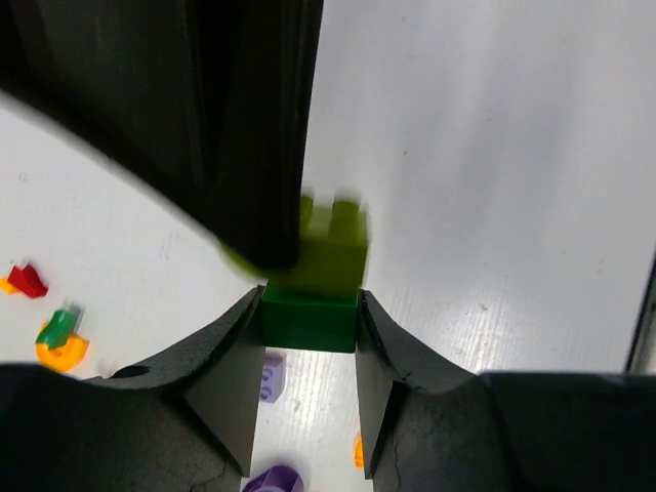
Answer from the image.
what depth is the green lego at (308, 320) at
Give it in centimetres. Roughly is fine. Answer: 13 centimetres
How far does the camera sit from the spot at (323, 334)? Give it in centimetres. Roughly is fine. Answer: 13 centimetres
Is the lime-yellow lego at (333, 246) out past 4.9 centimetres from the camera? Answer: yes
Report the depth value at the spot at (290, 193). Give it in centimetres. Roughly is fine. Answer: 10 centimetres
